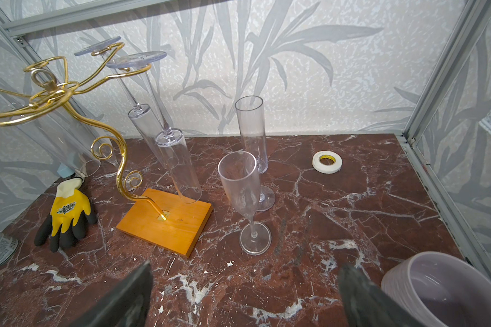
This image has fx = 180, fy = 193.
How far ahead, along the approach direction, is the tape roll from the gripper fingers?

Approximately 36.5 centimeters

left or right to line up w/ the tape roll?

Right

